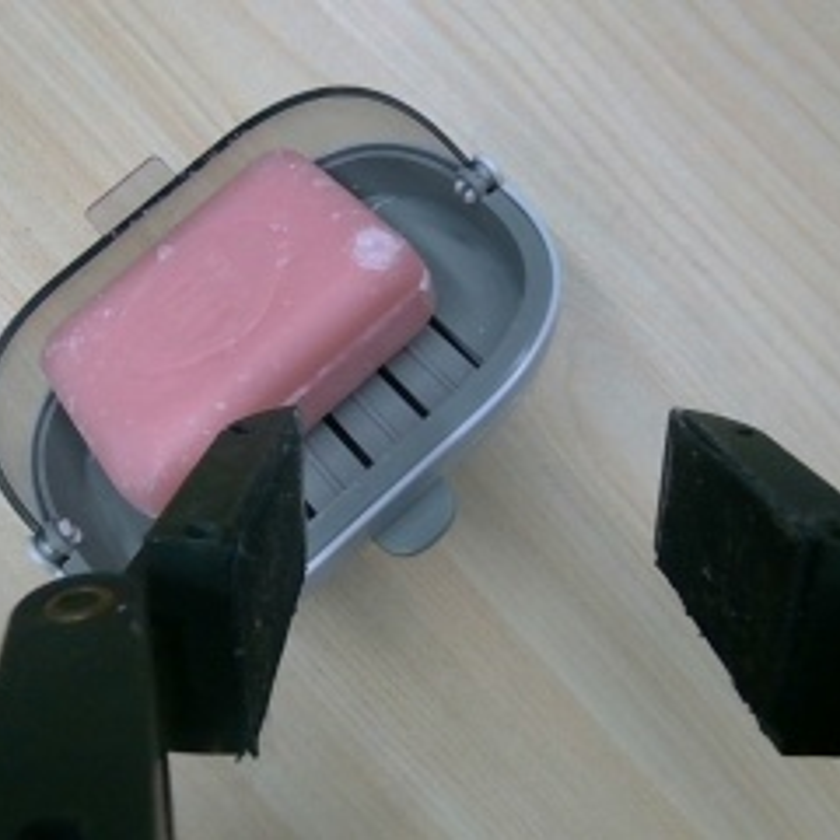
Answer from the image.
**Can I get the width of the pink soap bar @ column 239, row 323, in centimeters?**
5.3 cm

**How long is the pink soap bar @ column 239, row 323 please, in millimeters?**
79 mm

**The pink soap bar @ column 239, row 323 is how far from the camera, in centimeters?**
16.2 cm

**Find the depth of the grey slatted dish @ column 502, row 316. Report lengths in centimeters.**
18.6 cm

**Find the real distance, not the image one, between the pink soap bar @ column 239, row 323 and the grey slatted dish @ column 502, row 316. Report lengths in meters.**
0.063 m

